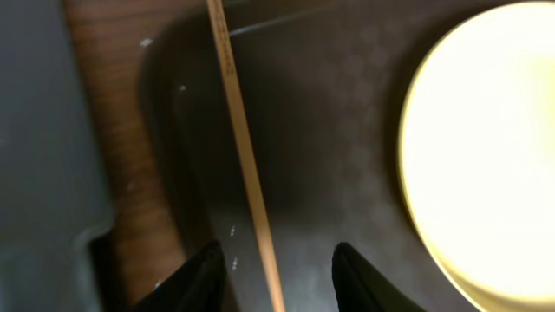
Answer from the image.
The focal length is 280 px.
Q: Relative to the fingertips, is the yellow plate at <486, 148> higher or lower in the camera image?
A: higher
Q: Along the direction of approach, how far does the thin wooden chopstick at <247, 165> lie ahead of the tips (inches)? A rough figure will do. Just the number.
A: 3
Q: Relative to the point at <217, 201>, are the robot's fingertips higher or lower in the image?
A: lower
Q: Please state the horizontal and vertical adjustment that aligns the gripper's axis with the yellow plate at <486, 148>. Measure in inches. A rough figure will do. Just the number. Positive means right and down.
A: [5, 0]
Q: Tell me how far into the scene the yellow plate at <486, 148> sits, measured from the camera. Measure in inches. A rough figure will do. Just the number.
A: 7
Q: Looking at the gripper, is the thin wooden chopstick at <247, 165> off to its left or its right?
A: left
